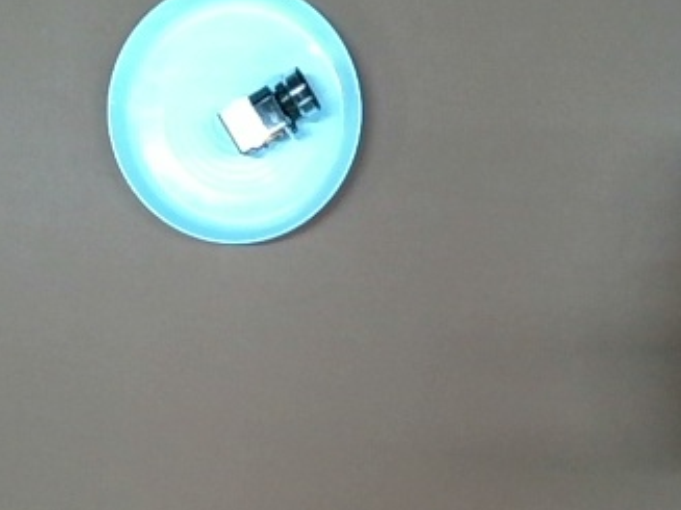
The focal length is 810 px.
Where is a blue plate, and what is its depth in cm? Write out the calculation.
Pixel: (221, 36)
Edge pixels: (107, 111), (361, 111)
Size in the image = 361 - 107 = 254 px
True size: about 18.4 cm
Distance = focal length * true size / size in the image = 810 * 18.4 / 254 = 58.7 cm
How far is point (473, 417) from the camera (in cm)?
62.3
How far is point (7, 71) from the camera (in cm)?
59.9
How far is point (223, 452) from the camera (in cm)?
63.7
